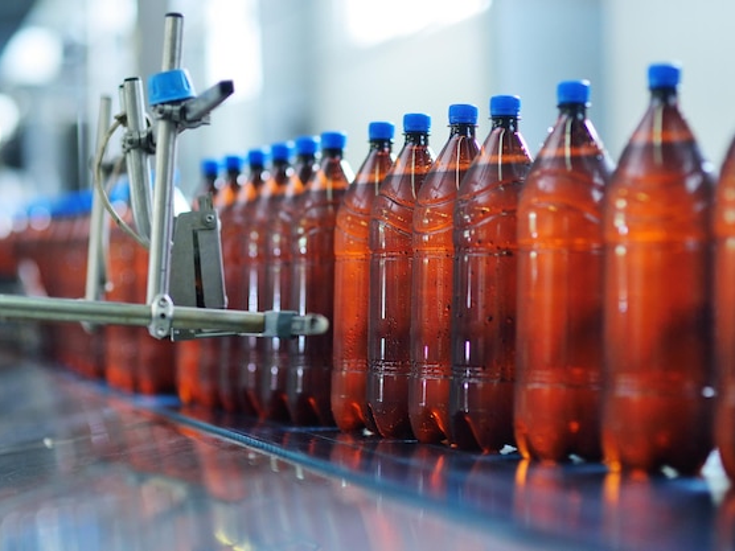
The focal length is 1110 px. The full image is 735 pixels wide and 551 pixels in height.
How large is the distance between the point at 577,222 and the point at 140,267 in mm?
1571

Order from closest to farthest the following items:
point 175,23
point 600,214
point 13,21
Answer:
point 600,214 → point 175,23 → point 13,21

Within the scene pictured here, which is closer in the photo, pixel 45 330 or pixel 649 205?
pixel 649 205

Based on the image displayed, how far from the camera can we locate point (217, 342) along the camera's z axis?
7.18 ft

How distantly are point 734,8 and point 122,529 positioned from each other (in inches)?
114

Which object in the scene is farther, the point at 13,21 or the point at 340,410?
the point at 13,21

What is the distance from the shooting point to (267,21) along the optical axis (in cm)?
702

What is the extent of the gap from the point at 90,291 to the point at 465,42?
3143 millimetres

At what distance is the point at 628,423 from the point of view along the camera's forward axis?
1262 millimetres

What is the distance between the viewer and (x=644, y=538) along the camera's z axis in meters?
0.95

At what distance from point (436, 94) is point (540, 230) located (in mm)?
3529

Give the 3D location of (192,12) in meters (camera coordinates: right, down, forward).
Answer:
(-1.27, -1.90, 8.05)

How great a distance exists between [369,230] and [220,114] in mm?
6382

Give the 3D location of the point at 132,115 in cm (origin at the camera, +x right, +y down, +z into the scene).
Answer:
(-37, -25, 176)

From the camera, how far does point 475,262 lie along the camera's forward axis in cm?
149

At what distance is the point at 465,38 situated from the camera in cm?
486

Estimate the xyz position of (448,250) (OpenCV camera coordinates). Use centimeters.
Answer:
(11, -4, 156)

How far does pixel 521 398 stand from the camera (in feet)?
4.59

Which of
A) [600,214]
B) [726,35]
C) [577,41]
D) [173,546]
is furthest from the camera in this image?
[577,41]

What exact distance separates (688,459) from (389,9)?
15.7 feet

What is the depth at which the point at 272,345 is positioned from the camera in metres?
1.98

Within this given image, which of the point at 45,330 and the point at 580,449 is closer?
the point at 580,449

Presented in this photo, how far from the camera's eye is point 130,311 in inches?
60.9
